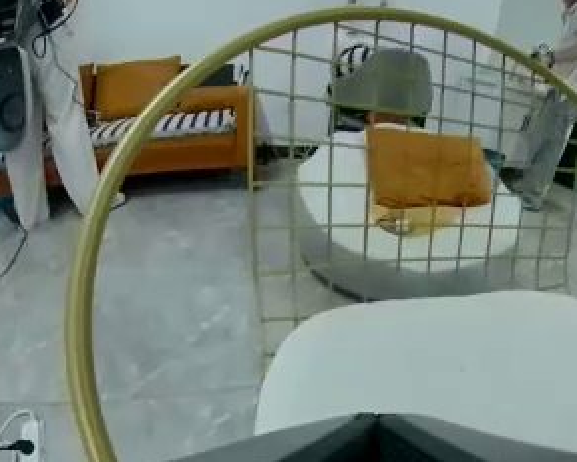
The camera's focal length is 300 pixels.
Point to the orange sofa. column 136, row 96
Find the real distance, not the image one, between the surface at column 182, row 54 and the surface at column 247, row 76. 0.45 m
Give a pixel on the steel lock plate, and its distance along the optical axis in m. I can't tell, because I don't see any steel lock plate.
